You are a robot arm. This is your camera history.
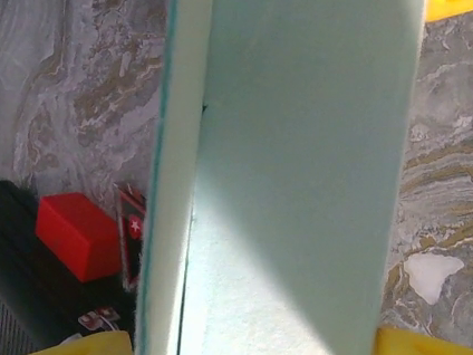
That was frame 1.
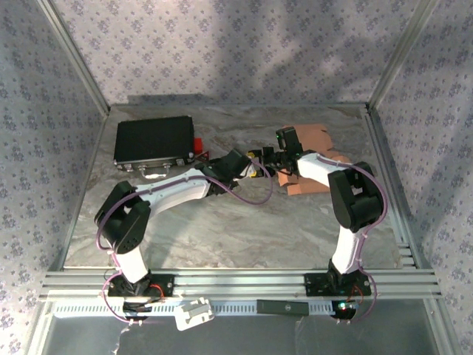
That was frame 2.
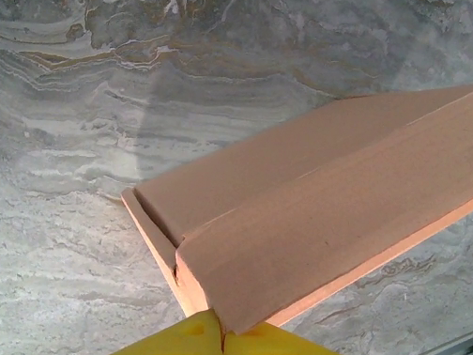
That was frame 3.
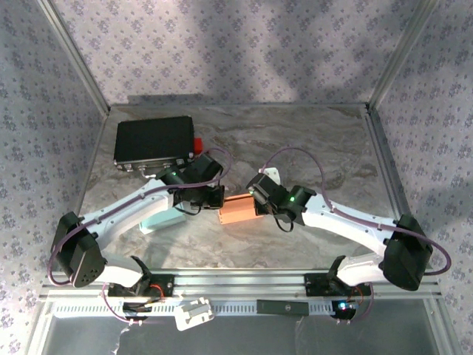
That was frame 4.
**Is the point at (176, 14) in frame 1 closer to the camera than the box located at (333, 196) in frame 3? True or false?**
true

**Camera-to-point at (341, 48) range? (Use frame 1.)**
3.1 inches

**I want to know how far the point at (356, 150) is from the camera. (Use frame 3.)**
5.0 inches

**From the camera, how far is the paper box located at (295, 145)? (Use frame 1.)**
3.1 inches

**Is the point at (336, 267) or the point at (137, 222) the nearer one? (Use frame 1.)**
the point at (336, 267)

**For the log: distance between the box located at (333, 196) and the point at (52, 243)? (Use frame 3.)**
6.1 inches

